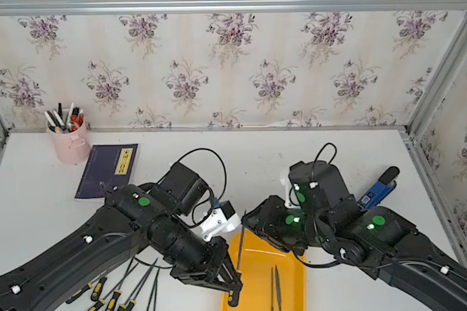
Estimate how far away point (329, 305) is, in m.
0.895
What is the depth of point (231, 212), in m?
0.740
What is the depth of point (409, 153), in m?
1.208
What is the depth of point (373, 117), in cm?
127.1
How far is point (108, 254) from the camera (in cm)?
52.3
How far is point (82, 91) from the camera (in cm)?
116.5
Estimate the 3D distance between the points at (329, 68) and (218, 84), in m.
0.290
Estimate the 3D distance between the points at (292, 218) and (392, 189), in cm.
56.2
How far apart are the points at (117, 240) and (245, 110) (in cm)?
79.2
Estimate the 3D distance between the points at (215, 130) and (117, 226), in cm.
76.9
